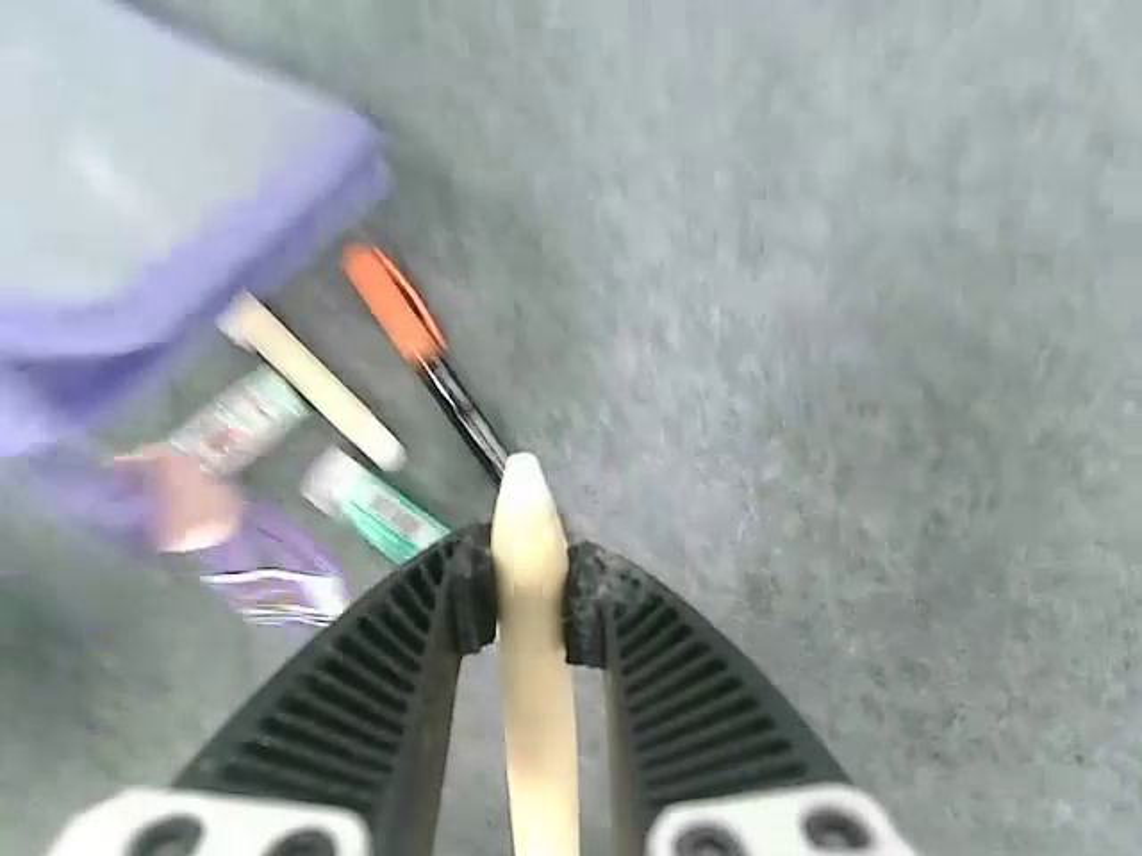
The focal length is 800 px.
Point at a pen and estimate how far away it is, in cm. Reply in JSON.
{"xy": [430, 366], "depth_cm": 28.8}
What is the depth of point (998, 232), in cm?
31.3
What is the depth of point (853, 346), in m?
0.306
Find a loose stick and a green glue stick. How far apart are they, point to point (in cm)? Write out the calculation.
Loose stick: at (313, 382), depth ≈ 28.2 cm
Green glue stick: at (379, 510), depth ≈ 28.5 cm
Gap across the image ≈ 5.0 cm
Depth gap = 28.5 - 28.2 = 0.3 cm
Distance = √(gap across the image² + depth gap²) = √(5.0² + 0.3²) = 5.0 cm
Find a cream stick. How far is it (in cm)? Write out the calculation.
Pixel: (532, 698)
Edge pixels: (498, 656), (564, 653)
Size in pixels = √((564 - 498)² + (656 - 653)²) = 66 px
Actual size ≈ 1.1 cm
Distance = focal length · actual size / size in pixels = 800 · 1.1 / 66 = 13.3 cm
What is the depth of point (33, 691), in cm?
27.1
